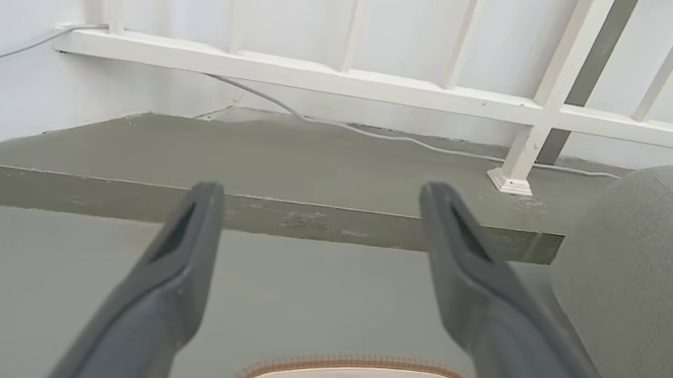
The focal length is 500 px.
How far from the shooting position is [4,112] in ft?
2.44

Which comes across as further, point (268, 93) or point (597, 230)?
point (268, 93)

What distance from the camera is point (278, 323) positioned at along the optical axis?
694mm

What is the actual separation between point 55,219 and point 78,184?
2.69 inches

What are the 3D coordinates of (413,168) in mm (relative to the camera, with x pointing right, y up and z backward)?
(154, 43, -1011)

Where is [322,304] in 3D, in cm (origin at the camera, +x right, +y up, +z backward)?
(-2.2, -17.1, -74.2)

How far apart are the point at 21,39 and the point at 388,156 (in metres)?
0.68

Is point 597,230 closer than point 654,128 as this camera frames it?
Yes

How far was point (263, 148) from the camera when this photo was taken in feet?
3.09

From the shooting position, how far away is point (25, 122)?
0.78m

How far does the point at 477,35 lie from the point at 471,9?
28.1 cm

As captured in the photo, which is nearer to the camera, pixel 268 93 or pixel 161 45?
pixel 161 45

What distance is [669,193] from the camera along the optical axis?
0.59 m

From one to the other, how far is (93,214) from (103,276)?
139 millimetres

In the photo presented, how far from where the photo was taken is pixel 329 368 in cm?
50.2

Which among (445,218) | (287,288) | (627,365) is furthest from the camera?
(287,288)

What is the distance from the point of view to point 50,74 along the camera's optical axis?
76.4cm

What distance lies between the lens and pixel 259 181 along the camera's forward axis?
84.3 centimetres

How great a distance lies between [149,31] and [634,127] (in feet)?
3.01

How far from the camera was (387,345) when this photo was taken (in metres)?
0.70

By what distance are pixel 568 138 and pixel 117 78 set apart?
3.251 feet

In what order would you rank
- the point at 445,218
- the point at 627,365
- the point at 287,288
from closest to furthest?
the point at 445,218, the point at 627,365, the point at 287,288

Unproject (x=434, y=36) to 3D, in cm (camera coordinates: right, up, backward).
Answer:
(21.2, 33.2, -107.5)
